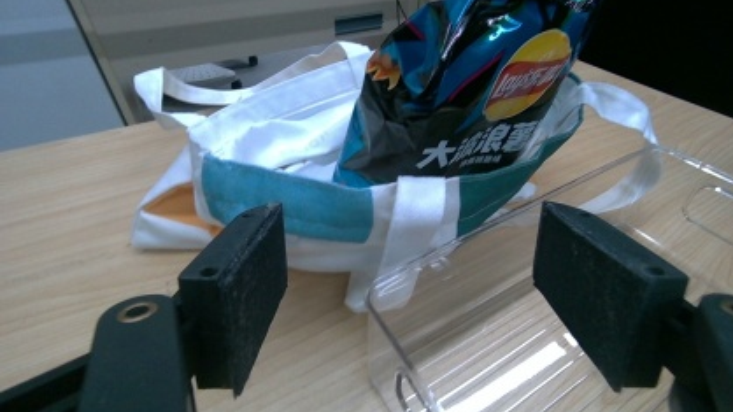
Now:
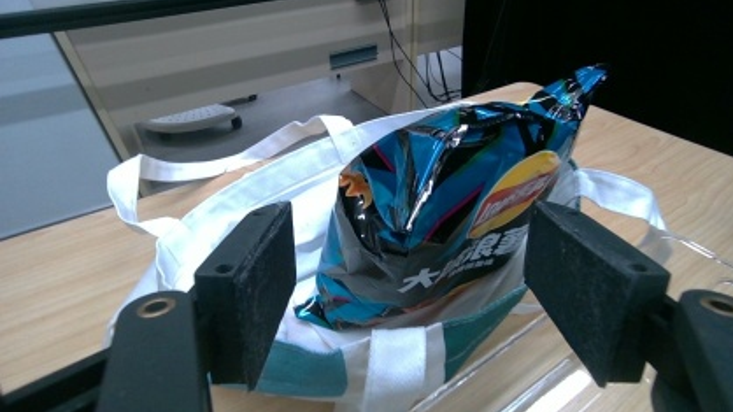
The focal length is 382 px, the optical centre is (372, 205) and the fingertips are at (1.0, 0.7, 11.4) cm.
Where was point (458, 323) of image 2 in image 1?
[473, 180]
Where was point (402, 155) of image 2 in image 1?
[435, 19]
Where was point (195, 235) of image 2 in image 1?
[220, 134]
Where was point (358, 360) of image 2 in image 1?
[385, 202]
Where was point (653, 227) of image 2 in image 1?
[646, 140]
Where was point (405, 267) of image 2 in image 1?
[426, 129]
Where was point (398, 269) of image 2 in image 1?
[420, 131]
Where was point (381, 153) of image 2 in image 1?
[413, 26]
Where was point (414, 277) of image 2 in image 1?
[433, 150]
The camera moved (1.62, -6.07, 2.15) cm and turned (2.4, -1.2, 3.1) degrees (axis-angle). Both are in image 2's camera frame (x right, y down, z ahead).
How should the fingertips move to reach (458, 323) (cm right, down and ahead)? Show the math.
In image 1: (473, 180)
Lens distortion: small
Without the rotation = (473, 180) rotated by (-2.4, 1.2, -3.1) degrees = (480, 190)
Shift in y = 190 - 323 = -133 px
Pixels from centre = 190 - 205 = -15 px
Depth = (focal length * move down - pixels from centre * move ahead) / shift = (382 * (-6.07) - (-15) * 2.15) / (-133) = (-2318.74 - (-32.25)) / (-133) = -2286.49 / (-133) = 17.2 cm
Right of the camera = (x - centre x) * depth / focal length = (458 - 372) * 17.2 / 382 = 3.9 cm
Down from the camera = (y - centre y) * depth / focal length = (323 - 205) * 17.2 / 382 = 5.3 cm
From the fingertips = (right, down, depth) - fingertips = (3.9, 5.3, 17.2) - (1.0, 0.7, 11.4) = (2.9, 4.6, 5.8) cm
Would closing now pinch that exact spot? no
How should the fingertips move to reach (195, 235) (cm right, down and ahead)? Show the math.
In image 1: (220, 134)
Lens distortion: small
Without the rotation = (220, 134) rotated by (-2.4, 1.2, -3.1) degrees = (227, 159)
Shift in y = 159 - 235 = -76 px
Pixels from centre = 159 - 205 = -46 px
Depth = (focal length * move down - pixels from centre * move ahead) / shift = (382 * (-6.07) - (-46) * 2.15) / (-76) = (-2318.74 - (-98.9)) / (-76) = -2219.84 / (-76) = 29.2 cm
Right of the camera = (x - centre x) * depth / focal length = (195 - 372) * 29.2 / 382 = -13.5 cm
Down from the camera = (y - centre y) * depth / focal length = (235 - 205) * 29.2 / 382 = 2.3 cm
From the fingertips = (right, down, depth) - fingertips = (-13.5, 2.3, 29.2) - (1.0, 0.7, 11.4) = (-14.5, 1.6, 17.8) cm
Would closing now pinch that exact spot? no
